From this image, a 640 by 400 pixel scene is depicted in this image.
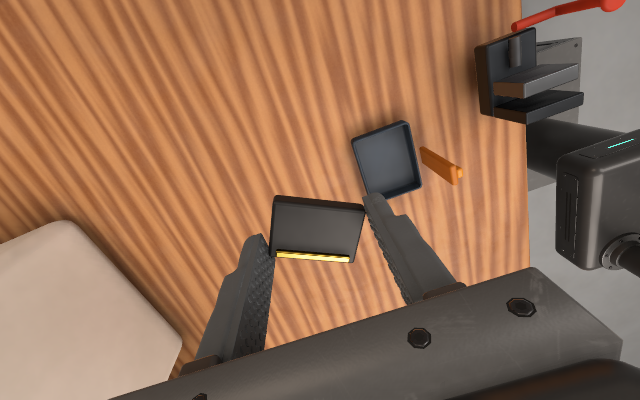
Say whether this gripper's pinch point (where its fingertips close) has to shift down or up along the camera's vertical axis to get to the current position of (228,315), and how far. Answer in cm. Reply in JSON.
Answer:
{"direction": "down", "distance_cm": 2.6}

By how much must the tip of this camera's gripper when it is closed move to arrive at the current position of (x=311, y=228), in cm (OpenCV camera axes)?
(-0.3, -0.2, -1.1)

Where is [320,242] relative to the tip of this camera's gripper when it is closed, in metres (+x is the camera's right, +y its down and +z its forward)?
(0.002, 0.006, -0.007)

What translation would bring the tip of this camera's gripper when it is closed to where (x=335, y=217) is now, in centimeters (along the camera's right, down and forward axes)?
(1.0, -0.7, -1.3)

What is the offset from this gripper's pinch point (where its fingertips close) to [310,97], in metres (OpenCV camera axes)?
(-0.011, -0.155, 0.220)

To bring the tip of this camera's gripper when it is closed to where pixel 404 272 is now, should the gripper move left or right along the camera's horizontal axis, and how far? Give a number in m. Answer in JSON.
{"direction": "right", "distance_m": 0.029}

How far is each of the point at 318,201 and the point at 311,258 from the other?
3.1cm

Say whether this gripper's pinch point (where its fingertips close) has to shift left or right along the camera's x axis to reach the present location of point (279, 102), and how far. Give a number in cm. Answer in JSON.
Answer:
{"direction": "left", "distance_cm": 5.3}

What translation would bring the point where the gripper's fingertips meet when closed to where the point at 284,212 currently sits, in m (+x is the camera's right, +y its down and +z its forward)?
(-0.016, -0.010, -0.016)

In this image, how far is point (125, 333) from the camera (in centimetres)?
42.1

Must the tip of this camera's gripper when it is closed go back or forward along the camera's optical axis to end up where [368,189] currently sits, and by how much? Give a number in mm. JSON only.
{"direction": "forward", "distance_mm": 260}

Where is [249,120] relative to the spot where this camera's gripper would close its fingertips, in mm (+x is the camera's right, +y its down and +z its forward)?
(-95, -126, 227)

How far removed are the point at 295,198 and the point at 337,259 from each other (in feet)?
0.131

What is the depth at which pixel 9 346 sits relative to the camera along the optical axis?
293 millimetres

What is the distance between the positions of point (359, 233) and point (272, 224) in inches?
1.80

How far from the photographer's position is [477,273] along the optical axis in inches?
20.71

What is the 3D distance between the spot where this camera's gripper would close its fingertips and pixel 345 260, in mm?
23

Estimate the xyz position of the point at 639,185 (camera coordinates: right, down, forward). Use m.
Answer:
(0.583, -0.026, 0.504)

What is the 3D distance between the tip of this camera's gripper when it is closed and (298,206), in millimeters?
23

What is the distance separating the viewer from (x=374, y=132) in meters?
0.384
